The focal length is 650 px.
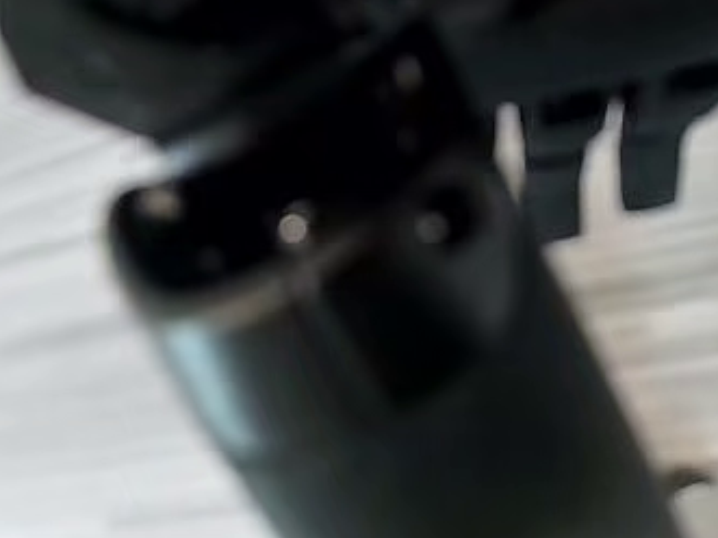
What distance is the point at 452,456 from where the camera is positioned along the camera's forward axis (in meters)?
0.070

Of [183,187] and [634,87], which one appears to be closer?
[183,187]

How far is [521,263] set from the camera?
0.070 m

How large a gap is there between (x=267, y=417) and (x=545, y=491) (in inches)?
1.25

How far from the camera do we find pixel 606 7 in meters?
0.067

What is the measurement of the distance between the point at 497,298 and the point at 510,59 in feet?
0.098

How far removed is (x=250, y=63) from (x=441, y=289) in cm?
2.9

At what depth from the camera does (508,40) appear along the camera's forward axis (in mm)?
74

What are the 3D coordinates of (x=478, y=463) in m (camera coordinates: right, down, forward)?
(0.013, 0.021, 0.070)

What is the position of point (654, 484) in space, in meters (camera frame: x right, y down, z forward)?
(0.038, 0.027, 0.083)

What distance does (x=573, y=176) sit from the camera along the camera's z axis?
12.3cm

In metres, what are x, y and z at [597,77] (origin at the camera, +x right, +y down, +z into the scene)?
(0.030, -0.024, 0.079)

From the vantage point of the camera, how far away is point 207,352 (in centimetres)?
6.6

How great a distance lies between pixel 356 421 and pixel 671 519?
48 mm

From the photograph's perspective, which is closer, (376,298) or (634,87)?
(376,298)

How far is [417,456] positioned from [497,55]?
0.154ft

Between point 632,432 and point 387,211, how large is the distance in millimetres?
44

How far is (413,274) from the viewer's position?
64 mm

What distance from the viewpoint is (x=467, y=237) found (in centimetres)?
6.6

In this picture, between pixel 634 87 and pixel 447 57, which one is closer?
pixel 447 57

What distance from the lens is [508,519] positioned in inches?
2.88
